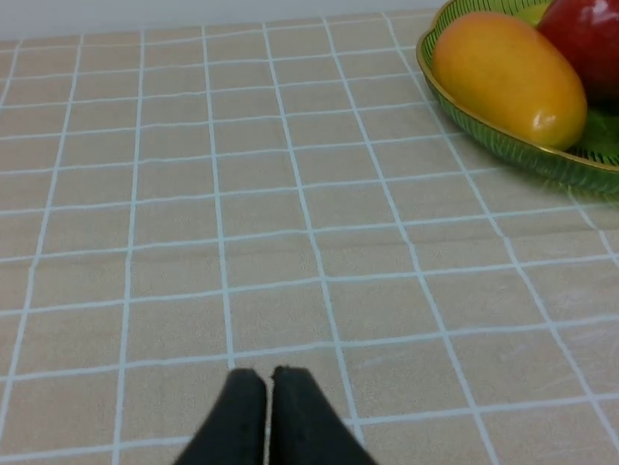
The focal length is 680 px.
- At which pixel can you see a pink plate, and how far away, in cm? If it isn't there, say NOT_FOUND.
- NOT_FOUND
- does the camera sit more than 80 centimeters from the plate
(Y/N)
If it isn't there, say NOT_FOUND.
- N
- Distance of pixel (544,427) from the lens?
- approx. 26.4 centimeters
